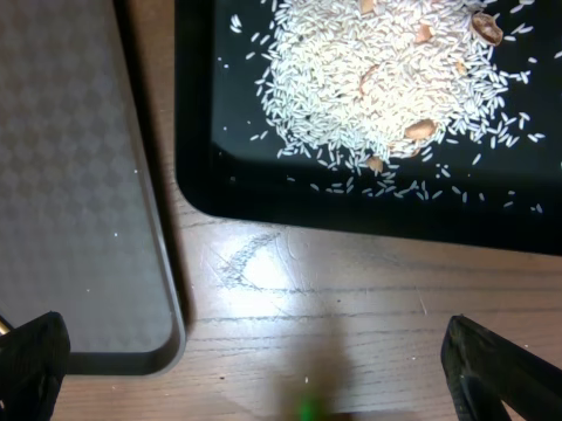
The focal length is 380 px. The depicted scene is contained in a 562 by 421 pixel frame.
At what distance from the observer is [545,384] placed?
67mm

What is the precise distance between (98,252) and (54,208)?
0.045 m

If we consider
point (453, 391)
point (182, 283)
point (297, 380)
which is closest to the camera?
point (453, 391)

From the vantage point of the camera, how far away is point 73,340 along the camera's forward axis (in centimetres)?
30.6

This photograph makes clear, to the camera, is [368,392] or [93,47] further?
[368,392]

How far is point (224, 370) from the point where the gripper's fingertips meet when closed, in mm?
237

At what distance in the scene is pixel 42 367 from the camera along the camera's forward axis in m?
0.081

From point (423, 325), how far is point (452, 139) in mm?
133

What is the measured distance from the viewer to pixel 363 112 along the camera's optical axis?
22.5 centimetres

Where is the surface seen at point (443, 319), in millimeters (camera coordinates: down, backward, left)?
(77, -275, -113)

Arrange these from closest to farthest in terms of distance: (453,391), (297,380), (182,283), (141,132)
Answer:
(453,391) < (141,132) < (182,283) < (297,380)

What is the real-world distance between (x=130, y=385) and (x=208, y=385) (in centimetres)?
7.2

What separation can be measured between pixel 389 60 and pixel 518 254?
150mm

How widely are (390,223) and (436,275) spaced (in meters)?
0.056

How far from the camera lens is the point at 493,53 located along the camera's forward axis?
0.693 feet

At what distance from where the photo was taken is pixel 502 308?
0.268 m

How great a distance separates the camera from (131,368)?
30.3 centimetres

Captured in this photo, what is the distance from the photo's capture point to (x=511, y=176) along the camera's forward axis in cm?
23.4

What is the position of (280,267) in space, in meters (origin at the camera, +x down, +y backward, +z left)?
(0.040, -0.271, 0.001)

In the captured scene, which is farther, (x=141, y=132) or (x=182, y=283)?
(x=182, y=283)

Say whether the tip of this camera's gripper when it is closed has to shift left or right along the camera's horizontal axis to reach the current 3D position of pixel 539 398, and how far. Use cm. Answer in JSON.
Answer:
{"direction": "right", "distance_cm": 5.2}

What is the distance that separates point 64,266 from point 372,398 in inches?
10.32

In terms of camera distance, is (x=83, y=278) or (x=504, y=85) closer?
(x=504, y=85)

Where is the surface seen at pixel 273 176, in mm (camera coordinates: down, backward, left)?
(-22, -245, 5)

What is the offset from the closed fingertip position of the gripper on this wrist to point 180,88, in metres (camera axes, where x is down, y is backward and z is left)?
(-0.100, -0.106, 0.046)

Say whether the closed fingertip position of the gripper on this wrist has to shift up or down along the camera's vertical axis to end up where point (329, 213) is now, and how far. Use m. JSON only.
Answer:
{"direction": "up", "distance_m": 0.033}

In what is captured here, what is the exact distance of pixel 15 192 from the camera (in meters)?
0.263
